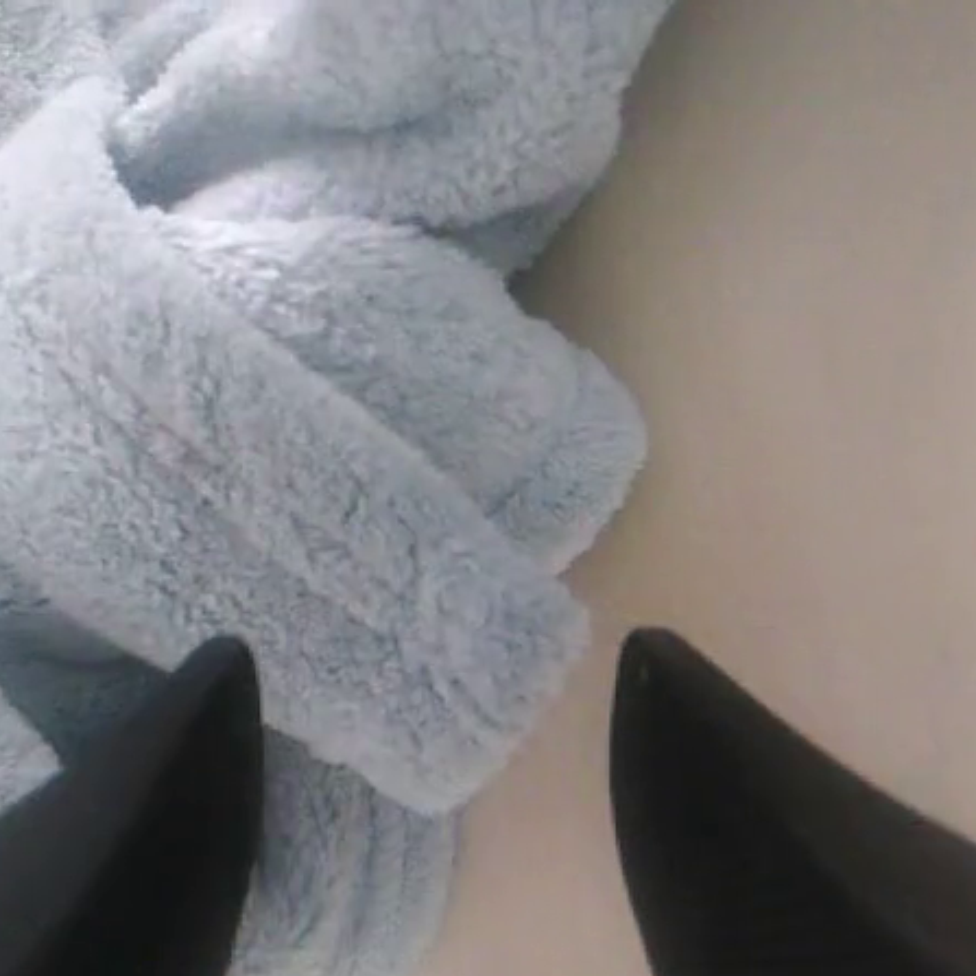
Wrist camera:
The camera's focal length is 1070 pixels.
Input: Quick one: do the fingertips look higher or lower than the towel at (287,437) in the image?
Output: lower
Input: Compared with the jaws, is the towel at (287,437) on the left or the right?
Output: left
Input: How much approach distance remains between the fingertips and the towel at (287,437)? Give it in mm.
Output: 38
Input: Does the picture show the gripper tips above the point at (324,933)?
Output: yes
